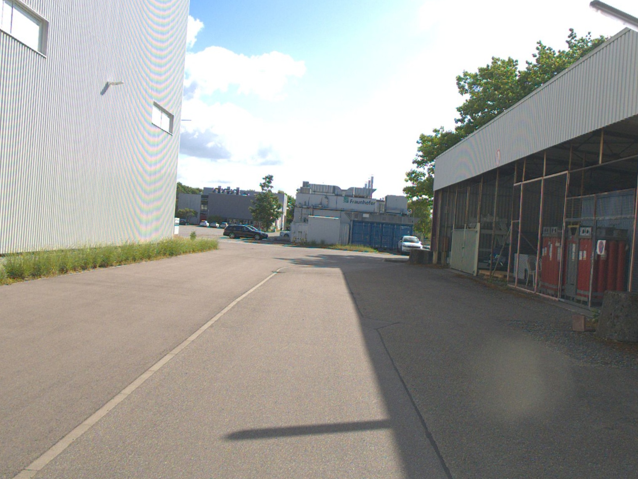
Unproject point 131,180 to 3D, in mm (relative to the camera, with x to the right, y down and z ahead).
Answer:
(-8011, -2410, 29124)

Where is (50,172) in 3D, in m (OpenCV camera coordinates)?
(-8.16, -1.93, 20.82)

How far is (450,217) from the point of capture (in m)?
37.5

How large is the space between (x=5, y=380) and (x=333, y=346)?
167 inches

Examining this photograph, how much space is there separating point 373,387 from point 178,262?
744 inches

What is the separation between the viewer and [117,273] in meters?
17.6

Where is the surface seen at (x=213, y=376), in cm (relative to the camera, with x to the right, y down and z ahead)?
(-111, 137, 716)

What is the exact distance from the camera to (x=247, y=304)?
13.7 meters

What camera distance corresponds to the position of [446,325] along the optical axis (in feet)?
38.4

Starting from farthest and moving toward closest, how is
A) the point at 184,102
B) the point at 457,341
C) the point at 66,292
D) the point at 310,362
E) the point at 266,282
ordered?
the point at 184,102, the point at 266,282, the point at 66,292, the point at 457,341, the point at 310,362

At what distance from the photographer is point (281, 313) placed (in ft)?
40.8

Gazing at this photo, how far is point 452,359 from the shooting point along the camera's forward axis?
8517mm

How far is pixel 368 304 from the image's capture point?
1457 cm

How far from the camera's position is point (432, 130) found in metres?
49.1

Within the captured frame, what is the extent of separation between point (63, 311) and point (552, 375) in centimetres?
729

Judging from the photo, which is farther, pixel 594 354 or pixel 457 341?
pixel 457 341

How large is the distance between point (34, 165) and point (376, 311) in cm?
1178

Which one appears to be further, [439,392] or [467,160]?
[467,160]

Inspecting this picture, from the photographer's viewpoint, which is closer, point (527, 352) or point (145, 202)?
point (527, 352)

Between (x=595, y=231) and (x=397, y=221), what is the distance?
4962 cm

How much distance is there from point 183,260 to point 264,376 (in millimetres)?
19571

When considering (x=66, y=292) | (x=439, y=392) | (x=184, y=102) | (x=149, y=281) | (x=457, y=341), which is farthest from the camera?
(x=184, y=102)

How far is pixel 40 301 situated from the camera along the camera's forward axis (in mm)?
11424
